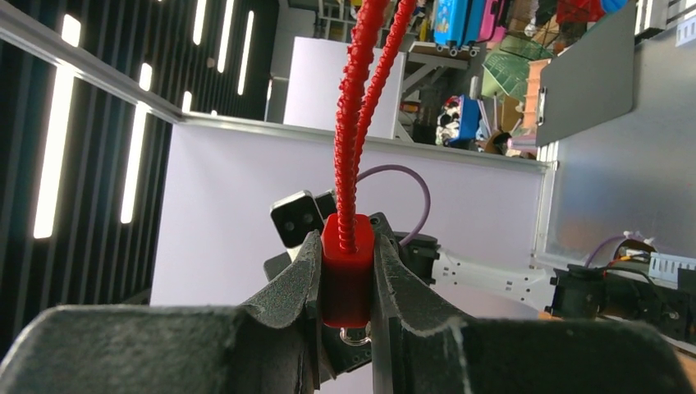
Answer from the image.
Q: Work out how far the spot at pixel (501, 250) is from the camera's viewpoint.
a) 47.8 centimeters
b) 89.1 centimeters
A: b
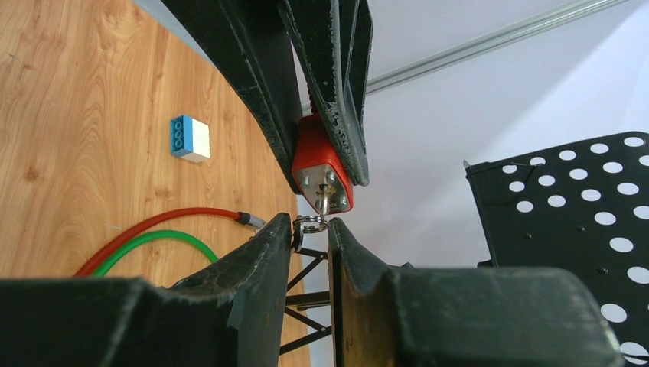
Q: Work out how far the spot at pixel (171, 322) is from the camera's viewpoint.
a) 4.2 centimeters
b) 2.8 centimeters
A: a
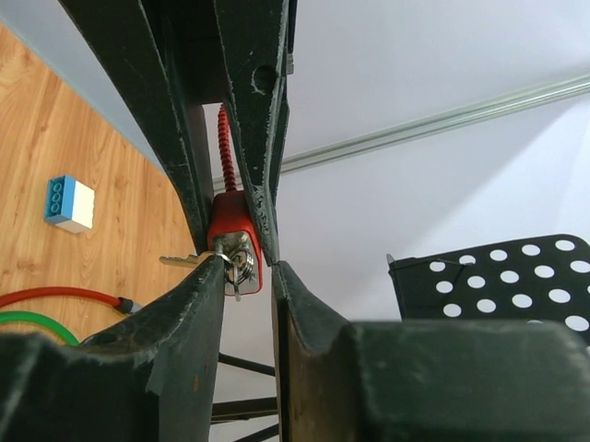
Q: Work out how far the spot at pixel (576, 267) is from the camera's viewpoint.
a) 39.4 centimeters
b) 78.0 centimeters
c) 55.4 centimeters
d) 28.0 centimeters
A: c
